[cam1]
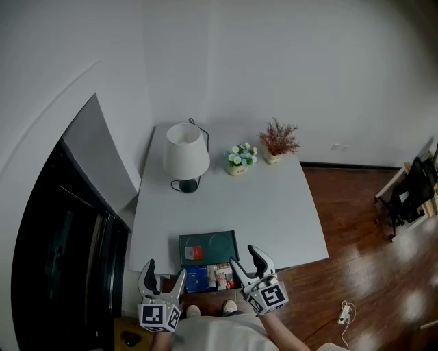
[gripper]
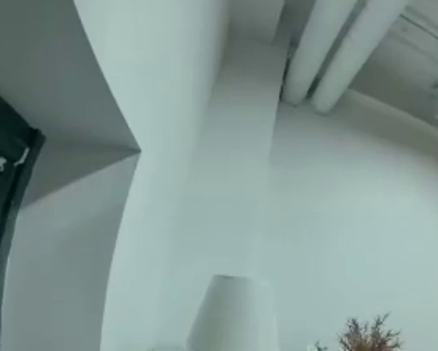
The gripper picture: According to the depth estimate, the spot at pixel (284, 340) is 42.2 inches from the camera.
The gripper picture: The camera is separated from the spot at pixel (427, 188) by 56.7 inches.
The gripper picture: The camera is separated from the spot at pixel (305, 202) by 54.8 inches.
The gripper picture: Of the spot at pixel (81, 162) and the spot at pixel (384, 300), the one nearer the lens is the spot at pixel (81, 162).
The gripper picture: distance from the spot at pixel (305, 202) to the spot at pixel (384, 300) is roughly 33.5 inches
